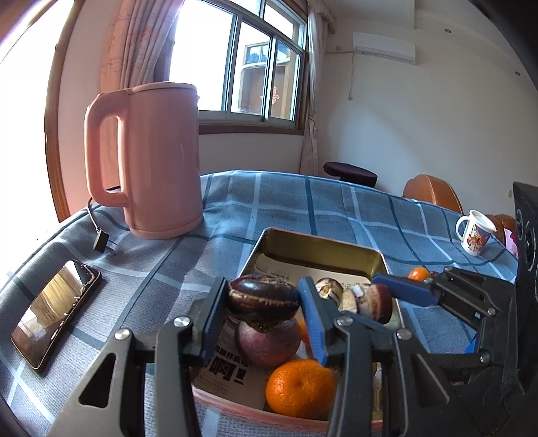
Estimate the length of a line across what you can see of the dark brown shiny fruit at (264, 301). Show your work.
Actual size ≈ 3.8 cm
Edges: (230, 283), (292, 317)
Apparent size = √((292 - 230)² + (317 - 283)²) = 71 px
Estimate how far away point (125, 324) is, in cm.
14.4
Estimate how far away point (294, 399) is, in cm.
9.2
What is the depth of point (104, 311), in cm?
15.1
